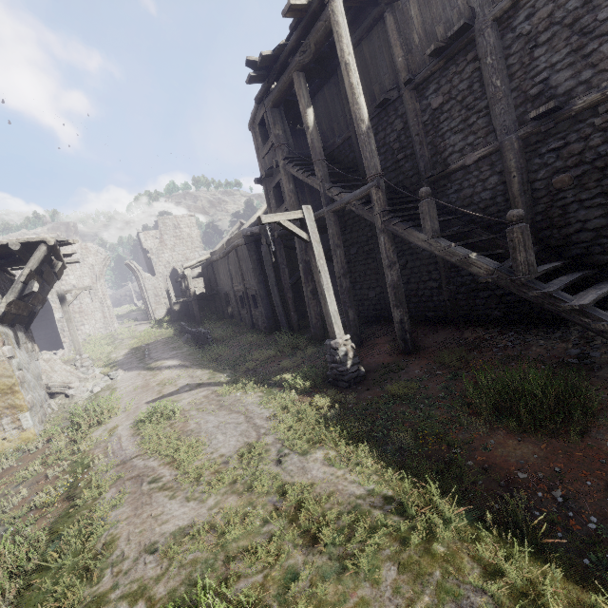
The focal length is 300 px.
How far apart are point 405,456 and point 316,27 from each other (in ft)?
37.8

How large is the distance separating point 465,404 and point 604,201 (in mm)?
5266

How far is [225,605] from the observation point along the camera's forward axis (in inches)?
119

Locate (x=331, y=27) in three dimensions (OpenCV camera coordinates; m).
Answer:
(0.78, -8.01, 8.80)

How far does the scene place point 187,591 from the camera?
3.37 meters

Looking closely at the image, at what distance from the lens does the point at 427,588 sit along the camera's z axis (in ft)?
9.29

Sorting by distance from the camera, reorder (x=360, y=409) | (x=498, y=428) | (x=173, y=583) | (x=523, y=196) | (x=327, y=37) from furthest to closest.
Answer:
(x=327, y=37) > (x=523, y=196) > (x=360, y=409) > (x=498, y=428) > (x=173, y=583)

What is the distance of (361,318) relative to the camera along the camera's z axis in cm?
1383

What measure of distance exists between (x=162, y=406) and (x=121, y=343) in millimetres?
18265

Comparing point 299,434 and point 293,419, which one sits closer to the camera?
point 299,434

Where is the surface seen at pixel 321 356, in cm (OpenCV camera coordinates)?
(63, 188, 1084)

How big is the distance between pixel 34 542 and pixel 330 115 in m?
15.1

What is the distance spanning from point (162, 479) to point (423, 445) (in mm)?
4736

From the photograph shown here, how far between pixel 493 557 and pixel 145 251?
40.3 metres

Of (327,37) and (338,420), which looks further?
(327,37)

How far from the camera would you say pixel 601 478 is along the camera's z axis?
3621 millimetres

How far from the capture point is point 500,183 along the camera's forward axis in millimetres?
7941

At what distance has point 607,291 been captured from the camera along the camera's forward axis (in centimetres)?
578

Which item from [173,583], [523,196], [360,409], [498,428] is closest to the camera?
[173,583]

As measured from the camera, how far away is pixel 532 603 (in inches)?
100

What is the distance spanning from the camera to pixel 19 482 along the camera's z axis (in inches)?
285

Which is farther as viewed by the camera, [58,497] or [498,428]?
[58,497]

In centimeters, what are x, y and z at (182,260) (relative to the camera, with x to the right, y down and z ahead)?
(-1404, -501, 3525)
